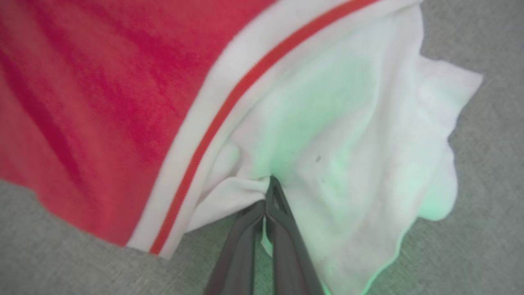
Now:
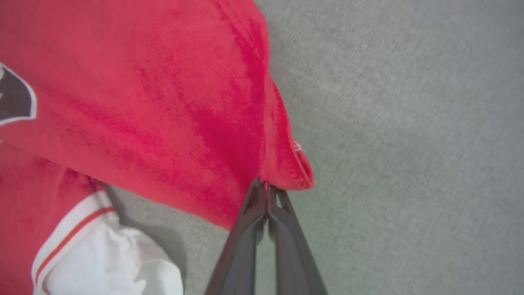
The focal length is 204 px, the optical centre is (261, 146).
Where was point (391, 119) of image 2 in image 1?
out of view
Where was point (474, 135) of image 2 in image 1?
out of view
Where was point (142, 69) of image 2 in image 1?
out of view
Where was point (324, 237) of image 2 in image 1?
[462, 280]
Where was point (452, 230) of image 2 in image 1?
out of view
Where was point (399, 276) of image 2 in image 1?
out of view
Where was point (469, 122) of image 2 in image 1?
out of view
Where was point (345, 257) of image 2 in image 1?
out of view
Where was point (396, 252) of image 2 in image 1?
out of view
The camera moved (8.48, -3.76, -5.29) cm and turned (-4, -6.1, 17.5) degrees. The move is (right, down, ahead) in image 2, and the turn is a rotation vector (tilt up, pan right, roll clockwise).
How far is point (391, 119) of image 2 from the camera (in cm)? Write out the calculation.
Same point in image 1: out of view, so can't triangulate
Depth ≈ 14.1 cm
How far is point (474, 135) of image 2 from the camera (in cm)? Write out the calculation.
Same point in image 1: out of view, so can't triangulate
Depth ≈ 15.0 cm
